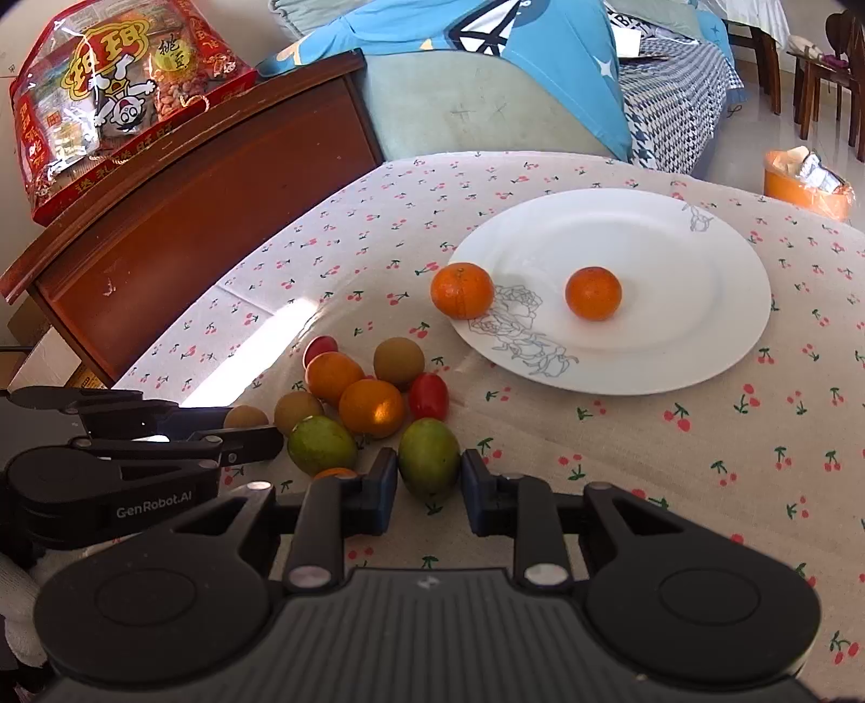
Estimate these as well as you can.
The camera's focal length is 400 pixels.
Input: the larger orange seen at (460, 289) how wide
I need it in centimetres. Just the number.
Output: 3.4
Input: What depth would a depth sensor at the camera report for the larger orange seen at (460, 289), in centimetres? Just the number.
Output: 20.7
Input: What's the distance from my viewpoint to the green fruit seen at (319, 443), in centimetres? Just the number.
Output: 17.4
